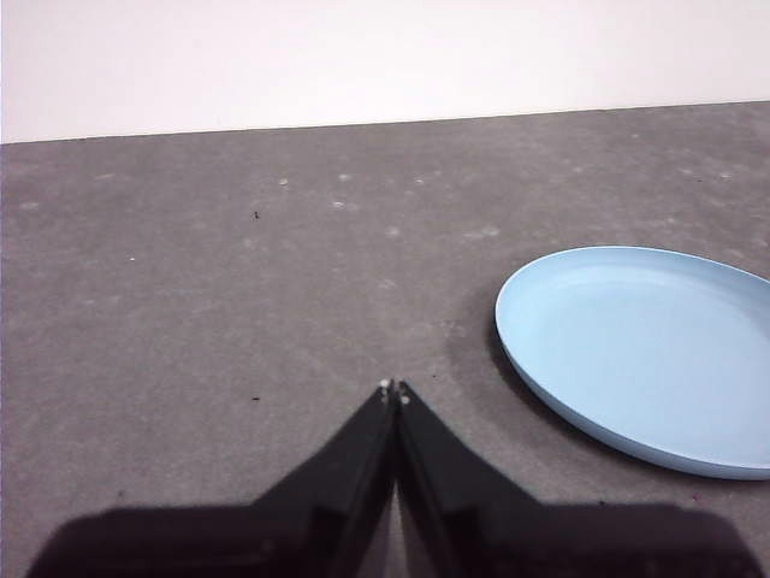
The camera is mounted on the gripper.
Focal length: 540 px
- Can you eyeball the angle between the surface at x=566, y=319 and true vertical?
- approximately 88°
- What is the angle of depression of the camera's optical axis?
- approximately 32°
